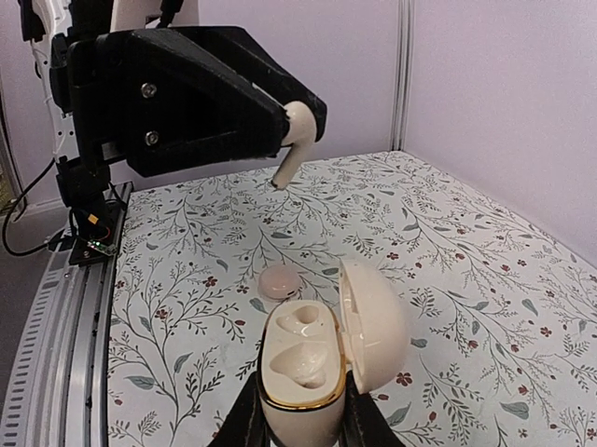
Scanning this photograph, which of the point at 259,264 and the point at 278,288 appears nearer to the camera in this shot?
the point at 278,288

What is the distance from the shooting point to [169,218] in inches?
20.75

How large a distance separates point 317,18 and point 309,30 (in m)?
0.04

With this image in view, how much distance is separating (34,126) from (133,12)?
650mm

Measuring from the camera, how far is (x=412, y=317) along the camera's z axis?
0.33 m

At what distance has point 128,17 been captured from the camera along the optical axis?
0.12 metres

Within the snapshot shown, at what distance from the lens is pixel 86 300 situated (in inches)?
13.54

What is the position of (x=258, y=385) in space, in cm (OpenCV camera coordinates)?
(-1.0, 4.1, 7.3)

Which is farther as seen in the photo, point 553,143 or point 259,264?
point 553,143

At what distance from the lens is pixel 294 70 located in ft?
2.29

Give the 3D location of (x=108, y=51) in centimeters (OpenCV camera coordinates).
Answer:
(-7.8, -7.0, 10.1)

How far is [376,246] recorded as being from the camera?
0.45 metres

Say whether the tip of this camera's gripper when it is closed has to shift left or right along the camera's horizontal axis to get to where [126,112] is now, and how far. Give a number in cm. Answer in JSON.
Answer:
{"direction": "left", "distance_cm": 7.4}

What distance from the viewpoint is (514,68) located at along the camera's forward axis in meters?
0.48

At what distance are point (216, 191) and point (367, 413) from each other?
593 mm

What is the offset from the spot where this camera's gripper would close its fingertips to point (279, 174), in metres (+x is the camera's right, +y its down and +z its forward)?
(-0.008, -0.069, 0.017)

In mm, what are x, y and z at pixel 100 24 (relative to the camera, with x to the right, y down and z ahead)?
(-124, -123, 144)

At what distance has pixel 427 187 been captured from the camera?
2.071 feet

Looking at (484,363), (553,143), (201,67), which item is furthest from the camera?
(553,143)

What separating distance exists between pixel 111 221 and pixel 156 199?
11.6cm

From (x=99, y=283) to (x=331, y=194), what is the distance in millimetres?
430

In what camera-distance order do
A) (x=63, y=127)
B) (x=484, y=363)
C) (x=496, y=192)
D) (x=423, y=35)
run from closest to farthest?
(x=484, y=363) → (x=63, y=127) → (x=496, y=192) → (x=423, y=35)

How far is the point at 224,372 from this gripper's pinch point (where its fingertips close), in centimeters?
21.5

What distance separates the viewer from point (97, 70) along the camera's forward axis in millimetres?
105

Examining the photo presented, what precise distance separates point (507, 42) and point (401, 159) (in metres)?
0.40

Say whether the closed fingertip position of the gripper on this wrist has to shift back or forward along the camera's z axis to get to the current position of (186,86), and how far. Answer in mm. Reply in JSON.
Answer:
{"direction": "forward", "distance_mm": 25}

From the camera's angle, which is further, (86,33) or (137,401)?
(137,401)
